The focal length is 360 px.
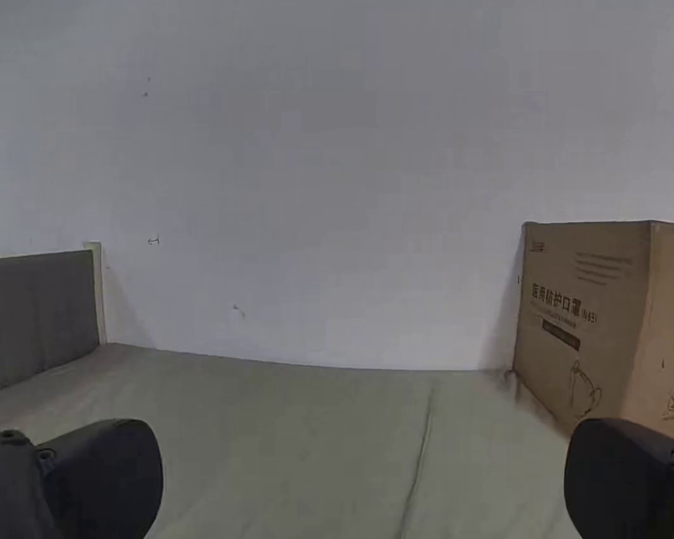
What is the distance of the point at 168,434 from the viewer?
68.5cm

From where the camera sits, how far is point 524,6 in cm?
95.5

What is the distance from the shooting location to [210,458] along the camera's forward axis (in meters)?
0.619

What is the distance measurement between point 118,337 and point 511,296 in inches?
57.33

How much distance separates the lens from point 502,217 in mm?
1074

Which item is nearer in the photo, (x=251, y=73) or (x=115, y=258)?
(x=251, y=73)

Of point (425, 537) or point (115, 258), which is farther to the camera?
point (115, 258)

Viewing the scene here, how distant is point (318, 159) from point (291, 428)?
2.590ft

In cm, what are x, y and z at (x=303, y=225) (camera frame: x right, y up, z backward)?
(-10.6, 13.9, -114.0)

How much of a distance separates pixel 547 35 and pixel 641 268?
98.0 cm

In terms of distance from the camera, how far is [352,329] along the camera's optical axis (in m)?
1.160

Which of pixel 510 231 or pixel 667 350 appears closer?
pixel 667 350

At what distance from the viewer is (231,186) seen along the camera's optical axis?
114.9 cm

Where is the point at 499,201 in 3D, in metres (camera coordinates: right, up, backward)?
(0.522, 0.217, -1.068)

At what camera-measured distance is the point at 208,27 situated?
1.091 meters

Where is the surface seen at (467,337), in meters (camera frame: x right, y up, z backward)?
(0.428, -0.228, -1.129)

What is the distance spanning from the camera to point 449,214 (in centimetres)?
109.1

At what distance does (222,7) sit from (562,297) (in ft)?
4.881

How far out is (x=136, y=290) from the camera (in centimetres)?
122.4

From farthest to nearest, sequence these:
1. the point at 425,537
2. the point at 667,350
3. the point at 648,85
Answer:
1. the point at 648,85
2. the point at 667,350
3. the point at 425,537

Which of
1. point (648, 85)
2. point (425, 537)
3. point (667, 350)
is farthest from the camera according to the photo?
point (648, 85)

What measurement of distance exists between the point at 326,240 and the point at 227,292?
0.379 m

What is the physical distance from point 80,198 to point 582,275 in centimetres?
171.3
